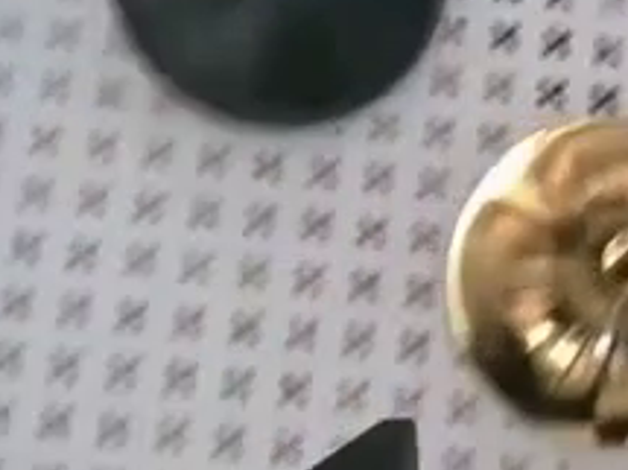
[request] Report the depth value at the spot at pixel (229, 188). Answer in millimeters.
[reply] 203 mm, roughly.
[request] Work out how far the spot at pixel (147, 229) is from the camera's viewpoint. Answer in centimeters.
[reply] 20.3 cm from the camera.
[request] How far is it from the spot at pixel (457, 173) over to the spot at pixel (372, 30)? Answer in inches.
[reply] Approximately 1.3 in.
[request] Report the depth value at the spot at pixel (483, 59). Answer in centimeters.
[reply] The camera is 20.0 cm from the spot at pixel (483, 59).
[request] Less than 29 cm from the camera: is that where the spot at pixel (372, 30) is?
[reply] Yes
